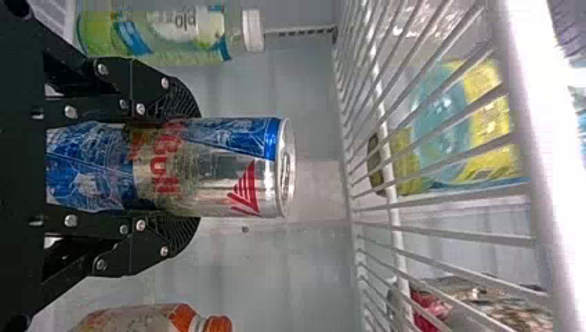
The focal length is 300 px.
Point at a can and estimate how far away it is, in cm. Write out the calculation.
Pixel: (202, 168)
Edge pixels: (170, 122), (170, 212)
Apparent size = 212 - 122 = 90 px
Real size ≈ 4.5 cm
Distance from the camera = focal length * real size / apparent size = 300 * 4.5 / 90 = 15.0 cm
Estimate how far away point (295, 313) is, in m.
0.402
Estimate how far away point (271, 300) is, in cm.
40.6
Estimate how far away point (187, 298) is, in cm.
41.0
